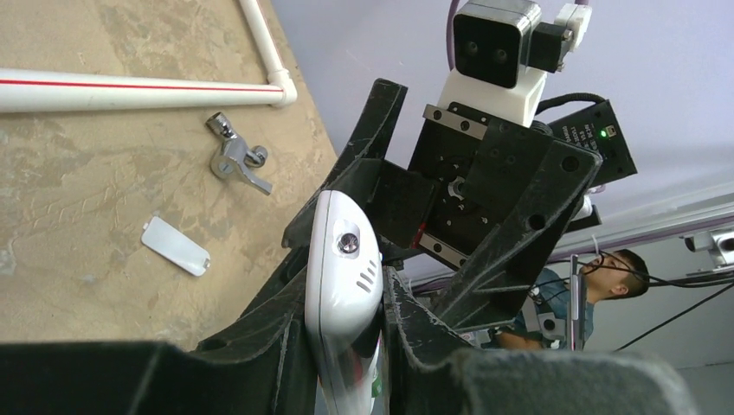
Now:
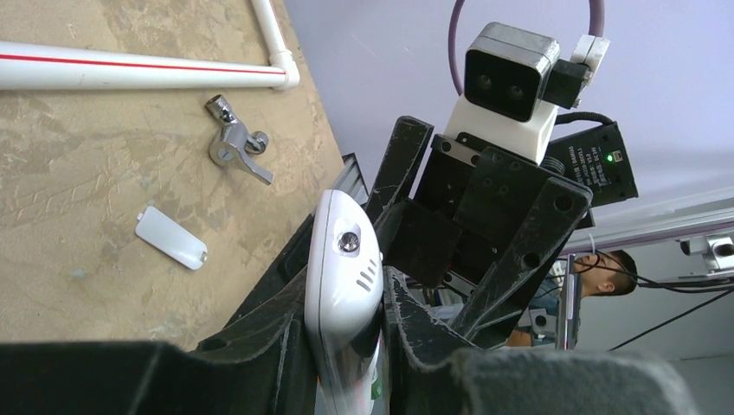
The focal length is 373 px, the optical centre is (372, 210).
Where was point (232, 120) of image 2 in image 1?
[232, 135]
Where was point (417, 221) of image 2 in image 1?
moved
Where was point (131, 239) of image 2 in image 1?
[138, 247]
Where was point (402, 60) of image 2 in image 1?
[397, 74]
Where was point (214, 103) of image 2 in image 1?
[214, 120]
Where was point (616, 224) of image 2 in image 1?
[620, 223]
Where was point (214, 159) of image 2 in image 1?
[215, 172]
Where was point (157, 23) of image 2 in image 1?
[159, 49]
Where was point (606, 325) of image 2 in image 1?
[624, 331]
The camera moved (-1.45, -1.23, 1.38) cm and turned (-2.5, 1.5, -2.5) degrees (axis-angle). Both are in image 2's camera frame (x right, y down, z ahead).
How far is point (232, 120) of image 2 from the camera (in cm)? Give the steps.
Match in image 1: (232, 135)
Lens distortion: small
With the camera's turn undone = (232, 135) rotated by (2.5, -1.5, 2.5) degrees = (223, 111)
Parallax in x = 223 - 232 = -9 px, too small to triangulate
Estimated depth ≈ 38.1 cm
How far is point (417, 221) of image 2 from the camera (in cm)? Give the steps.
Match in image 1: it moved, so can't triangulate
Estimated depth ≈ 23.1 cm
